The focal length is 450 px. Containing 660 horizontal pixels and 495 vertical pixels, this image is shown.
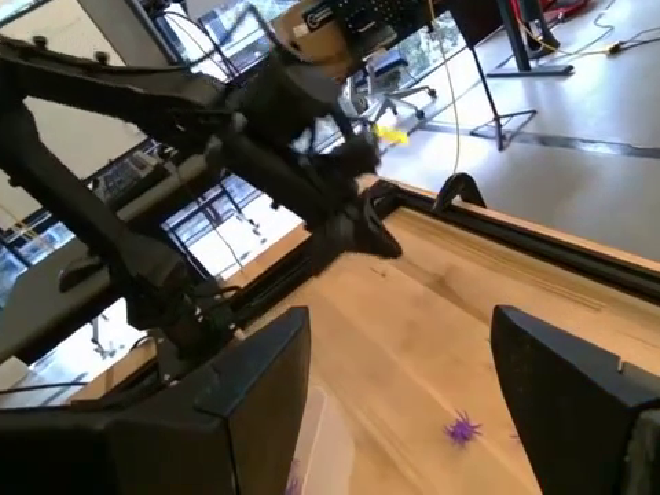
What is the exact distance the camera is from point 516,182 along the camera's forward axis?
2.101 metres

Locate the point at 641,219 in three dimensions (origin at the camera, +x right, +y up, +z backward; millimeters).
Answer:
(1135, 103, -1529)

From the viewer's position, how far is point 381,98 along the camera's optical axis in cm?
340.5

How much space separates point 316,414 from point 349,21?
2043 mm

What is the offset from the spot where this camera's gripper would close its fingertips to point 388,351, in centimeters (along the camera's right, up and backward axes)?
(4.4, -9.2, -36.5)

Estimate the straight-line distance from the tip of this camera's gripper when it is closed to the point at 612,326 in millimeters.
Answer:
334

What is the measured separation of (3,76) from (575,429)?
544 mm

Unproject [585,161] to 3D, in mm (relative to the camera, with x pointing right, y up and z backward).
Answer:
(1169, 394, -1947)

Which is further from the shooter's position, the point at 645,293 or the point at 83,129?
the point at 83,129

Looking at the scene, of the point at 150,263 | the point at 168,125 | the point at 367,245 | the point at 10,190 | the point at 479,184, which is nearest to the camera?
the point at 168,125

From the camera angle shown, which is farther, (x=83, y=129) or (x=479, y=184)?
(x=83, y=129)

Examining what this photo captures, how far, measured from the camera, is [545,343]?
0.261 feet

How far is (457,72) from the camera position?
3548 mm

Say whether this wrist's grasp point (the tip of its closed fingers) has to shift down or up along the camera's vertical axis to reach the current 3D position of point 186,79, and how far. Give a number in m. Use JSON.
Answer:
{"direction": "up", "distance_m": 0.181}

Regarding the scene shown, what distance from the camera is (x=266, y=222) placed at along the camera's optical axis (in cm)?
313.5

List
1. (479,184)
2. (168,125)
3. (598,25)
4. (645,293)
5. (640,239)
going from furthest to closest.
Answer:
(598,25) > (479,184) > (640,239) > (168,125) > (645,293)

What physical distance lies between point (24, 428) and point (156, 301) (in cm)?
57.4

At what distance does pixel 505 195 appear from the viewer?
2058 mm

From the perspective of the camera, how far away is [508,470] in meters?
0.314

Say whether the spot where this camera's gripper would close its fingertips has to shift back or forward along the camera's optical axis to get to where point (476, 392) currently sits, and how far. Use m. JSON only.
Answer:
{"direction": "forward", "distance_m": 0.269}

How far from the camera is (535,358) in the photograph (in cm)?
8.1

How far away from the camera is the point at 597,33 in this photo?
2967 millimetres

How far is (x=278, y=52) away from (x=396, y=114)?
3305 mm

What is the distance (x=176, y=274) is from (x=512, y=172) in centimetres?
198.5

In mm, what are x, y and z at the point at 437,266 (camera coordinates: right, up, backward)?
(133, -23, -537)

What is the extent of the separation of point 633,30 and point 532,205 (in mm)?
1827

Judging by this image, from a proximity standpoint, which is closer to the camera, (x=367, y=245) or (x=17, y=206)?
(x=367, y=245)
